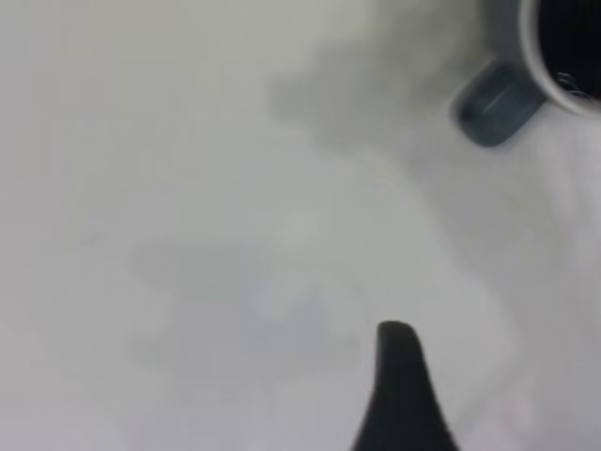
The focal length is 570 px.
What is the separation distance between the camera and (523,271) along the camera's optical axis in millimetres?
376

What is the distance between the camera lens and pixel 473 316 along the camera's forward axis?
39.8 cm

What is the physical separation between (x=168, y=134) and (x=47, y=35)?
9.3 cm

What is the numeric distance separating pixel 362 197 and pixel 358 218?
1.6cm

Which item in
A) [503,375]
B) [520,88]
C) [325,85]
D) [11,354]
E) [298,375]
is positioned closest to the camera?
[520,88]

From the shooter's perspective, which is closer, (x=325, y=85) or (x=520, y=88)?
(x=520, y=88)

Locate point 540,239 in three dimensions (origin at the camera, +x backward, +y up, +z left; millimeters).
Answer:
(-364, -4, -147)

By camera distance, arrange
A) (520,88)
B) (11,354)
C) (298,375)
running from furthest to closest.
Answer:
(11,354)
(298,375)
(520,88)

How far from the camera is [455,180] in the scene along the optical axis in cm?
35.7

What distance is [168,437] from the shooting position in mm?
512

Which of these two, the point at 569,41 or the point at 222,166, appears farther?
the point at 222,166

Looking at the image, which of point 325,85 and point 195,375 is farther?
point 195,375

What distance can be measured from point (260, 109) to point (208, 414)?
272 mm

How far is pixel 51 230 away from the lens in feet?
1.410

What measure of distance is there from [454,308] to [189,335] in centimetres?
20.5

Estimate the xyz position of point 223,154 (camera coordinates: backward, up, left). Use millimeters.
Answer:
(-378, 51, 55)

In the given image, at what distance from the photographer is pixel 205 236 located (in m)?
0.410

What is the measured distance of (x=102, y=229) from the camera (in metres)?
0.424

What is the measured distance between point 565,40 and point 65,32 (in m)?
0.289

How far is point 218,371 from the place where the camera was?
1.531 ft

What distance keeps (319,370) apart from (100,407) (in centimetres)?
20.9

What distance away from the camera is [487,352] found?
1.340 feet

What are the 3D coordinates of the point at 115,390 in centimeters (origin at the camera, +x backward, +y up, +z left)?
(-49.9, -13.6, 16.5)
